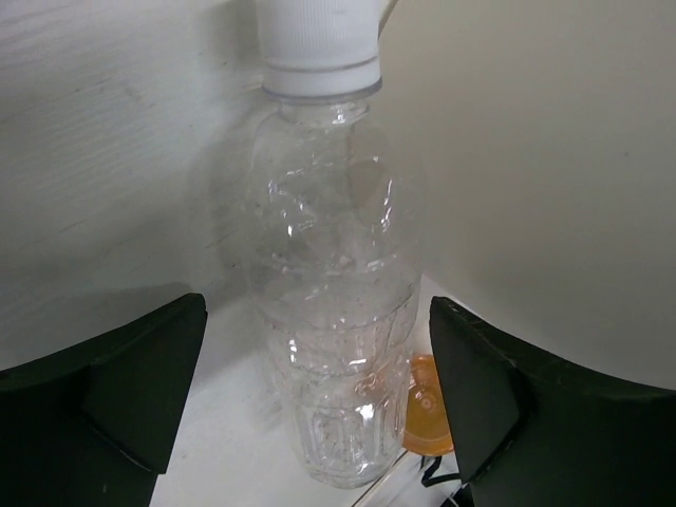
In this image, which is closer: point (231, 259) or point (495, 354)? Point (495, 354).
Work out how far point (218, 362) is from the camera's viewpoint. 18.6 centimetres.
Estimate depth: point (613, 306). 10.9 centimetres.
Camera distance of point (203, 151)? 13.1 centimetres.
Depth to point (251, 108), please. 13.5 centimetres.
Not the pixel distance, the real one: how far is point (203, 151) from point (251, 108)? 2.2 centimetres.
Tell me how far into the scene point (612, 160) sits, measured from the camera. 9.9 centimetres.
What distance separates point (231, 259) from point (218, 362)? 5.4 centimetres.
